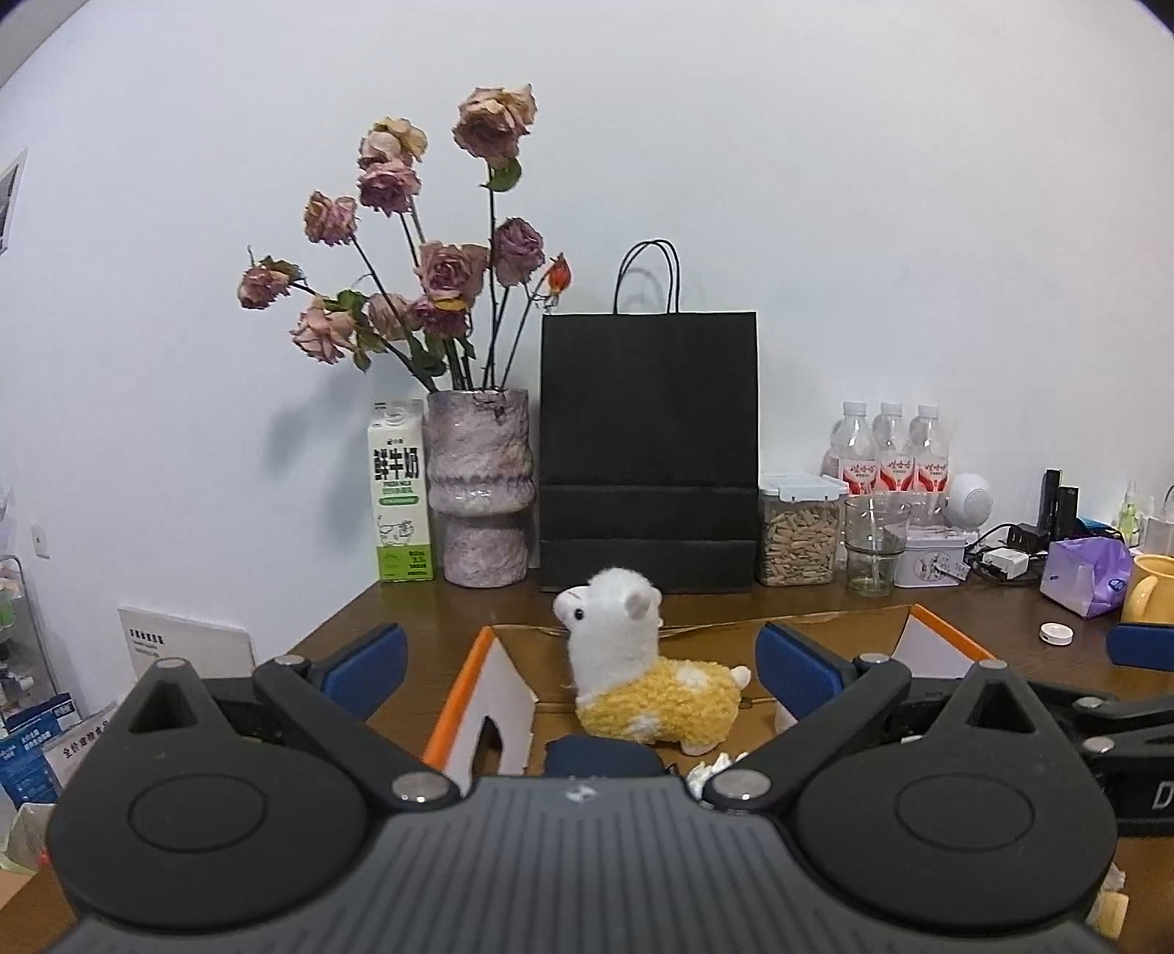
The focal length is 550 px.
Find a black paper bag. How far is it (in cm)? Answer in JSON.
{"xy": [650, 448], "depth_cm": 62.3}
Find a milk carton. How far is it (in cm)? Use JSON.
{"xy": [400, 492], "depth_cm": 67.1}
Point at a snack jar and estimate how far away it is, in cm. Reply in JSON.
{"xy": [798, 529], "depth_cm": 62.2}
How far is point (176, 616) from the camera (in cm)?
86.6
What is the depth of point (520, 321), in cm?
70.6
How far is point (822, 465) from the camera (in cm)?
71.4
